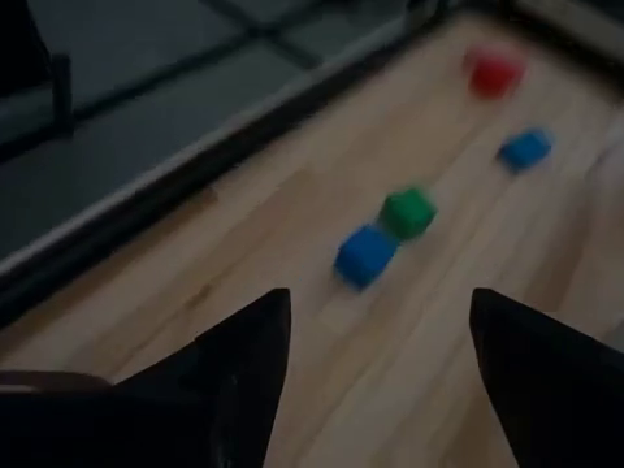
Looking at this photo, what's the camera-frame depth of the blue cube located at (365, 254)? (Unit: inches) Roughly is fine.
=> Approx. 11 inches
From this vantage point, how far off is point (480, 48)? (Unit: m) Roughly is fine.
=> Approx. 0.53 metres
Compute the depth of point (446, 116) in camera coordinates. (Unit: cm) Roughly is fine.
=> Approx. 44 centimetres
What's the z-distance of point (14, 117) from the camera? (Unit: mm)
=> Approx. 1454 millimetres
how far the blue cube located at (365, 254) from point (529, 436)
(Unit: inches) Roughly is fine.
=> Approx. 8 inches
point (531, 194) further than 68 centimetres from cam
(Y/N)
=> N
